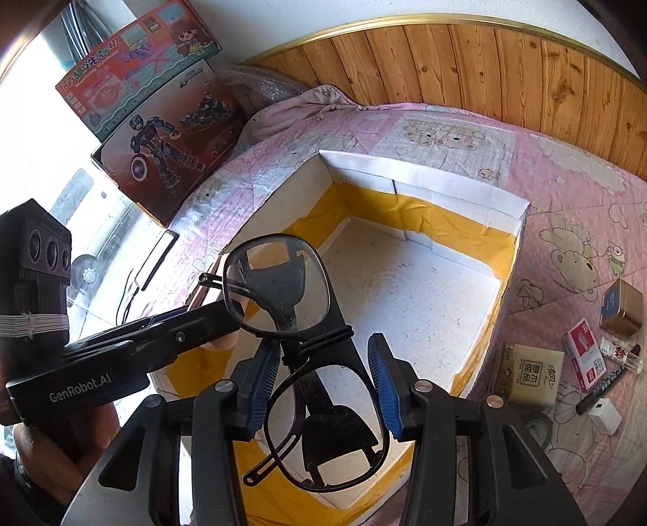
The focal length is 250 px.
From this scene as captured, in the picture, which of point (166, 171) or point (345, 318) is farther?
point (166, 171)

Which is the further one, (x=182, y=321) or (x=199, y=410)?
(x=182, y=321)

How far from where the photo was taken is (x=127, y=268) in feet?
2.09

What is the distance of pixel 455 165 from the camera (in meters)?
0.33

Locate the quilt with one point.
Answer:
[566,182]

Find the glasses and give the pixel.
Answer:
[299, 324]

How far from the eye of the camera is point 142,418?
0.05 meters

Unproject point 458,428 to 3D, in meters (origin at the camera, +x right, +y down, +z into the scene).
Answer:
(0.045, 0.051, 0.061)

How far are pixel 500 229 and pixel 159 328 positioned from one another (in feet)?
0.83

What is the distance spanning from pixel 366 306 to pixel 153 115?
0.72 m

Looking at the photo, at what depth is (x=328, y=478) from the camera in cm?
19.2

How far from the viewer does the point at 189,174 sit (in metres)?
0.62

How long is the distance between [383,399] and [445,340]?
0.573 feet

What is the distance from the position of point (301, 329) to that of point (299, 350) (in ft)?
0.03

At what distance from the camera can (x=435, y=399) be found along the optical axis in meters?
0.07

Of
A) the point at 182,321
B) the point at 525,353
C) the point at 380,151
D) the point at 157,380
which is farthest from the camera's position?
the point at 380,151

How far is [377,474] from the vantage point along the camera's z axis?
0.18 m

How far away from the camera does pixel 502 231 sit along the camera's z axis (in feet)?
0.58

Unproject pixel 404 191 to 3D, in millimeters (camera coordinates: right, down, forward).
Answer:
(80, -82, 229)
